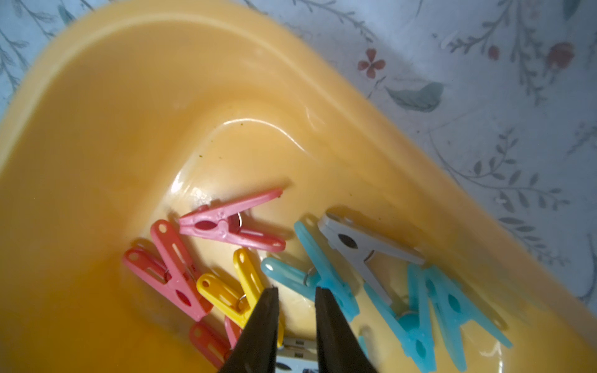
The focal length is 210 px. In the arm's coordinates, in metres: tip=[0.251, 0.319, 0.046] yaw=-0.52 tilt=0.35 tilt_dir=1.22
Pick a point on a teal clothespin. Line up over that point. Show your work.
Teal clothespin: pixel (323, 274)
Spot straight below the gripper: (299, 277)
Gap right in the picture: about 0.013 m
Gap up in the picture: about 0.004 m
Picture right, in the arm's axes = (cos(yaw), sin(yaw)) = (cos(-0.52), sin(-0.52)) = (0.868, -0.497)
Picture up, in the arm's axes = (-sin(yaw), cos(yaw)) = (0.497, 0.868)
Move = gap right * picture right + gap up * picture up = 0.013 * (0.868, -0.497) + 0.004 * (0.497, 0.868) = (0.013, -0.003) m
Target = tip + move = (0.251, 0.319) + (0.013, -0.003) = (0.264, 0.316) m
Distance to move = sqrt(0.013^2 + (-0.003)^2) = 0.013 m
Already lined up (within 0.02 m)? 0.013 < 0.02, so yes
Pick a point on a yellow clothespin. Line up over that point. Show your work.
Yellow clothespin: pixel (253, 283)
Spot straight below the gripper: (299, 277)
Gap right in the picture: about -0.025 m
Gap up in the picture: about -0.003 m
Picture right, in the arm's axes = (cos(yaw), sin(yaw)) = (cos(-0.52), sin(-0.52)) = (0.868, -0.497)
Picture up, in the arm's axes = (-sin(yaw), cos(yaw)) = (0.497, 0.868)
Move = gap right * picture right + gap up * picture up = -0.025 * (0.868, -0.497) + (-0.003) * (0.497, 0.868) = (-0.023, 0.010) m
Target = tip + move = (0.251, 0.319) + (-0.023, 0.010) = (0.228, 0.329) m
Distance to move = sqrt((-0.023)^2 + 0.010^2) = 0.025 m
Already lined up (within 0.02 m)? 0.025 >= 0.02, so no
